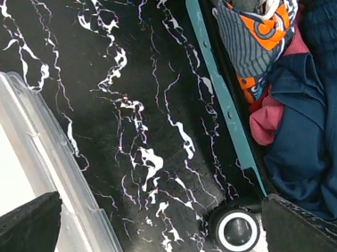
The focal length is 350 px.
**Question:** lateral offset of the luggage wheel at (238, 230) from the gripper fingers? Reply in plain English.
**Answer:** Lining my fingers up with the luggage wheel at (238, 230) takes a sideways move of 8.8cm to the right.

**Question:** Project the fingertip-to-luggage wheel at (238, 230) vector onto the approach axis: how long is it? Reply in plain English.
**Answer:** Measured along the approach axis, the fingertips are short of the luggage wheel at (238, 230) by 11.8cm.

